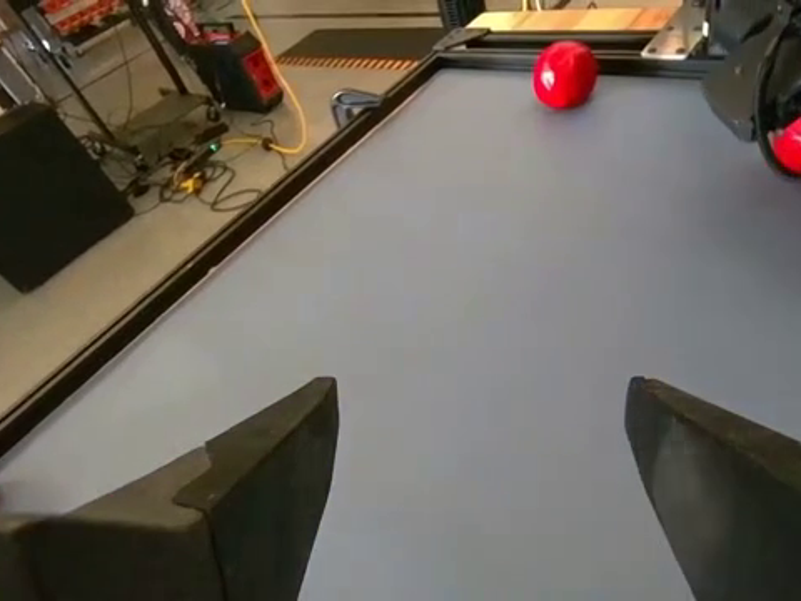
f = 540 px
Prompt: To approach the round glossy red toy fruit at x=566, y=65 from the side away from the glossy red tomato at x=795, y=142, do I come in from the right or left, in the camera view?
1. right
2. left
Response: 2

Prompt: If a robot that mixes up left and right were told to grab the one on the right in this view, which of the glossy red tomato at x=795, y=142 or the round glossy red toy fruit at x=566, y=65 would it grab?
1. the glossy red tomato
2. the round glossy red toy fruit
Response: 2

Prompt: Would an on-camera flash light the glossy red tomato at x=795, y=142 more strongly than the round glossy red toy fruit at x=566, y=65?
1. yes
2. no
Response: 1

